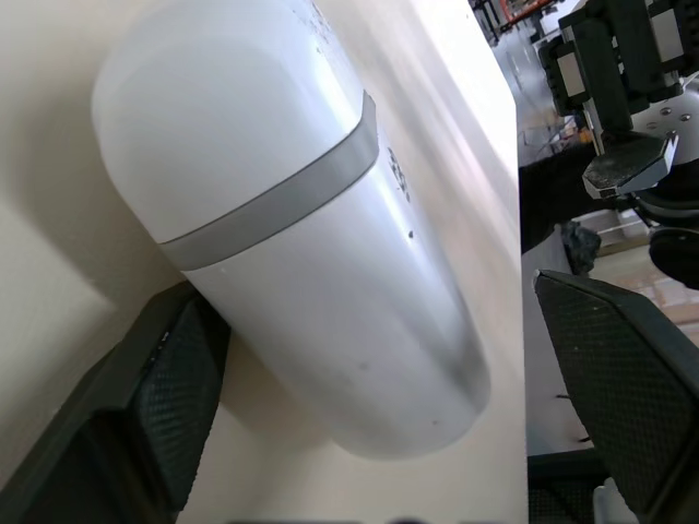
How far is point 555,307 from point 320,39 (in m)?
0.069

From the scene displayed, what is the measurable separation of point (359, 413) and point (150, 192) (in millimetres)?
56

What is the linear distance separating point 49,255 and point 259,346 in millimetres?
42

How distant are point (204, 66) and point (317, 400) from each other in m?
0.063

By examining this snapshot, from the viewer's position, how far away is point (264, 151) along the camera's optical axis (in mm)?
66

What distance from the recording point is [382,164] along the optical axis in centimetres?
7.8

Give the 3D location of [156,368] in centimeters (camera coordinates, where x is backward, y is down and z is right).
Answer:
(-6.3, 1.6, -2.9)

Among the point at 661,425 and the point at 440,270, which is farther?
the point at 440,270

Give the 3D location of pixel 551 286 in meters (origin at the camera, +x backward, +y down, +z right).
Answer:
(-0.089, 0.005, 0.042)

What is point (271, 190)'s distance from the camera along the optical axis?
67 mm

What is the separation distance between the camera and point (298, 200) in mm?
68

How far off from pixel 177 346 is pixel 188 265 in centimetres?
1.3

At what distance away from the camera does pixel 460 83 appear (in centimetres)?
38.5

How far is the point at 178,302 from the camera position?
2.95 inches

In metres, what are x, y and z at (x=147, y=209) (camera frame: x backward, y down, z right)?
(-0.069, -0.008, -0.033)

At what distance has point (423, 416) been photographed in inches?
3.49

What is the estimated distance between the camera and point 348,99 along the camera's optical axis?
7.5 centimetres

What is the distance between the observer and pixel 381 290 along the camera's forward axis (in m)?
0.076

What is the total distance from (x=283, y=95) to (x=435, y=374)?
57 millimetres
